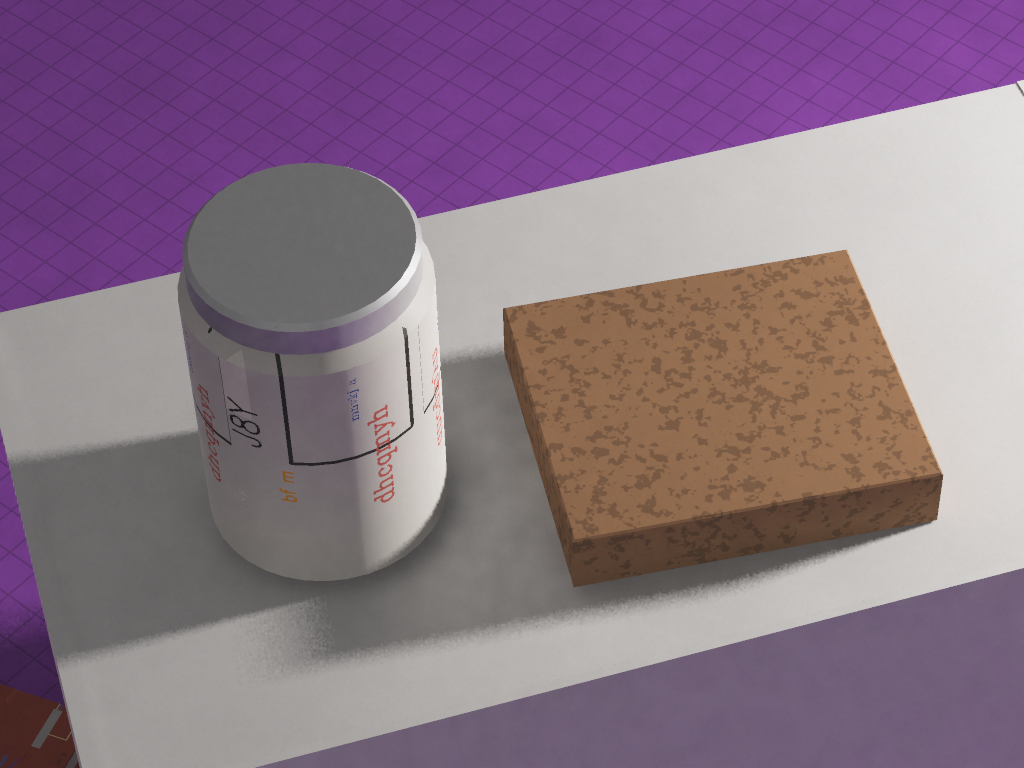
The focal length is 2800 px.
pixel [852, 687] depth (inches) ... 41.3
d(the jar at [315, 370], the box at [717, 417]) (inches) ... 6.9
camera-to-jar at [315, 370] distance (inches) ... 37.0
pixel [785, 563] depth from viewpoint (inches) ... 40.6
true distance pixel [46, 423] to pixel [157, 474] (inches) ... 2.1
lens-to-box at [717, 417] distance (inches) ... 41.1
